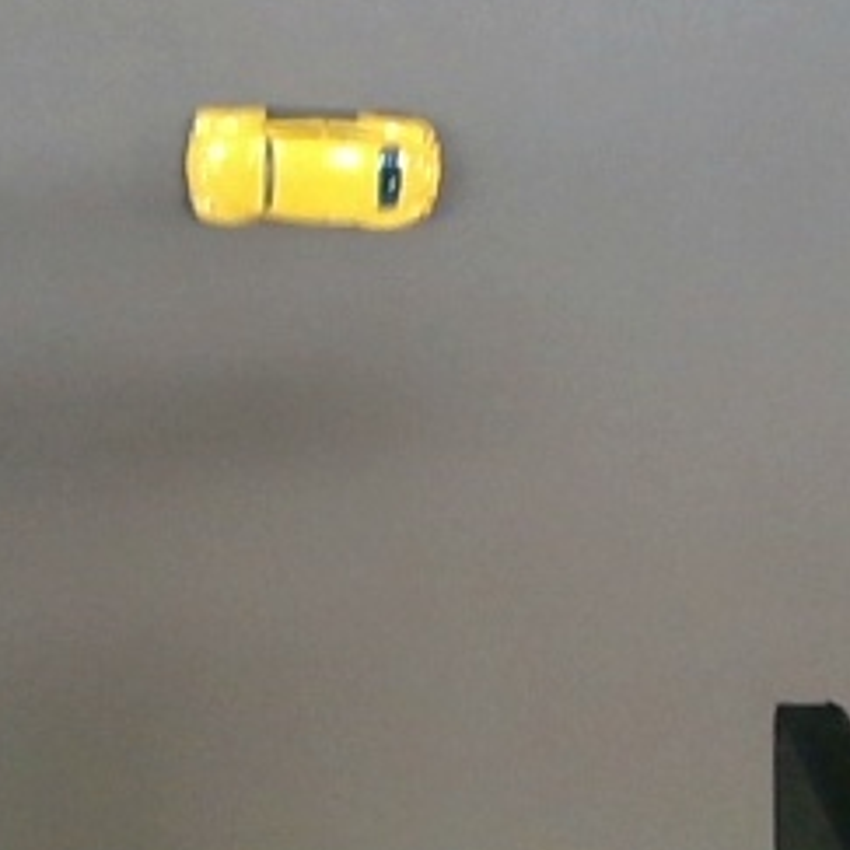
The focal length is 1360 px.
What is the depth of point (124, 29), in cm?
57.7
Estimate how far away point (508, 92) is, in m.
0.58
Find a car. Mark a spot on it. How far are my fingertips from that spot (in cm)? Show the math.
Where the fingertips would meet: at (381, 729), depth: about 16.4 cm
Car: at (264, 162), depth: about 54.5 cm
Ahead = object depth - fingertip depth = 54.5 - 16.4 = 38.1 cm
Right of the fingertips: about -7.2 cm
Down from the fingertips: about -8.9 cm
Total distance = sqrt(ahead^2 + right^2 + down^2) = sqrt(38.1^2 + (-7.2)^2 + (-8.9)^2) = 39.8 cm
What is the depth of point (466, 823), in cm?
64.9
